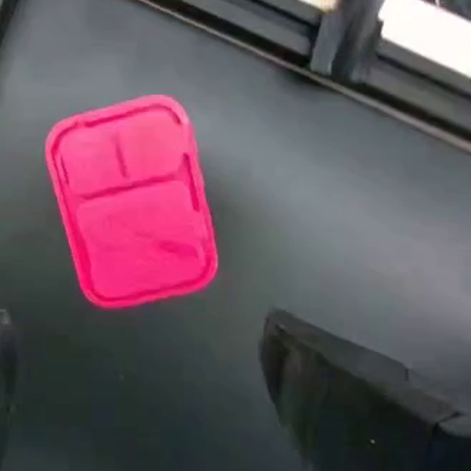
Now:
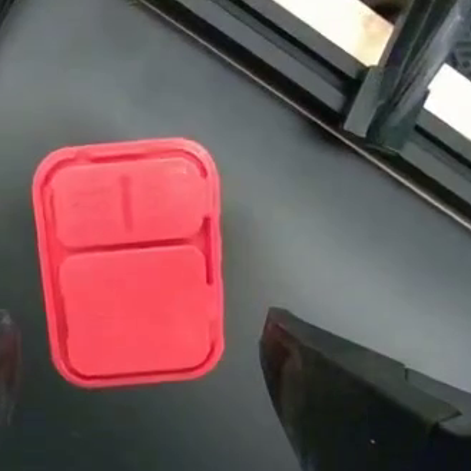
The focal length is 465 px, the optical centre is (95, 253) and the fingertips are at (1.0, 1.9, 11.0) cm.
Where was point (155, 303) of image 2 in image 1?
[155, 232]
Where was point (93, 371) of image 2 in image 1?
[114, 294]
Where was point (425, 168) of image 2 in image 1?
[395, 91]
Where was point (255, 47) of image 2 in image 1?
[223, 13]
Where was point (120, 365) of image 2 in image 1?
[134, 286]
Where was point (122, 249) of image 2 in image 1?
[122, 192]
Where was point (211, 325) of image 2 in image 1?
[203, 244]
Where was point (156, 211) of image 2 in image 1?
[144, 156]
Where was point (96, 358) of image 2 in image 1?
[115, 283]
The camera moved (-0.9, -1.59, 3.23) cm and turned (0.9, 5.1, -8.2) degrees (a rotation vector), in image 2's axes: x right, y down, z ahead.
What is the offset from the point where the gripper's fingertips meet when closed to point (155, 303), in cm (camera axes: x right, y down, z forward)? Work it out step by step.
Match in image 1: (155, 232)
Lens distortion: small
Without the rotation = (155, 232) rotated by (-0.9, -5.1, 8.2) degrees = (115, 245)
Disparity in y = 245 - 303 = -58 px
Pixels from centre = 245 - 253 = -8 px
Depth = (focal length * move down - pixels from centre * move ahead) / disparity = (465 * (-1.59) - (-8) * 3.23) / (-58) = (-739.35 - (-25.84)) / (-58) = -713.51 / (-58) = 12.3 cm
Right of the camera = (x - centre x) * depth / focal length = (155 - 95) * 12.3 / 465 = 1.6 cm
Down from the camera = (y - centre y) * depth / focal length = (303 - 253) * 12.3 / 465 = 1.3 cm
From the fingertips = (right, down, depth) - fingertips = (1.6, 1.3, 12.3) - (1.0, 1.9, 11.0) = (0.6, -0.6, 1.3) cm
Between the fingers? maybe
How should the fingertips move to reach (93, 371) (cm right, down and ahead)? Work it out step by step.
Match in image 1: (114, 294)
Lens distortion: small
Without the rotation = (114, 294) rotated by (-0.9, -5.1, 8.2) degrees = (66, 301)
Disparity in y = 301 - 371 = -70 px
Pixels from centre = 301 - 253 = 48 px
Depth = (focal length * move down - pixels from centre * move ahead) / disparity = (465 * (-1.59) - 48 * 3.23) / (-70) = (-739.35 - 155.04) / (-70) = -894.39 / (-70) = 12.8 cm
Right of the camera = (x - centre x) * depth / focal length = (93 - 95) * 12.8 / 465 = -0.1 cm
Down from the camera = (y - centre y) * depth / focal length = (371 - 253) * 12.8 / 465 = 3.2 cm
From the fingertips = (right, down, depth) - fingertips = (-0.1, 3.2, 12.8) - (1.0, 1.9, 11.0) = (-1.1, 1.3, 1.8) cm
Between the fingers? no
